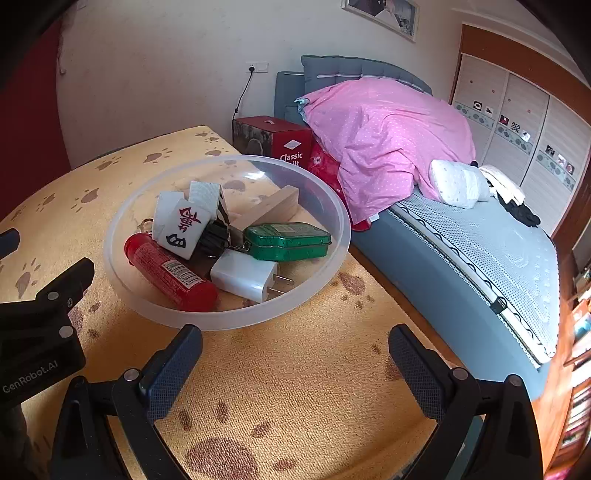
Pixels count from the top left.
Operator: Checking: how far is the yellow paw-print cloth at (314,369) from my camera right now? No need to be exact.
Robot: 14 cm
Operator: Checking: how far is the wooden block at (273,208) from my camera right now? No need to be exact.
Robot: 20 cm
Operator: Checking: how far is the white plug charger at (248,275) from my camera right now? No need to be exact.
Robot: 15 cm
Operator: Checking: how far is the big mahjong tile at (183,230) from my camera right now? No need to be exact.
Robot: 15 cm
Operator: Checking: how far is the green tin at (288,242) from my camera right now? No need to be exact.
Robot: 16 cm
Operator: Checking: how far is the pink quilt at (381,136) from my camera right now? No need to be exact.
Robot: 87 cm
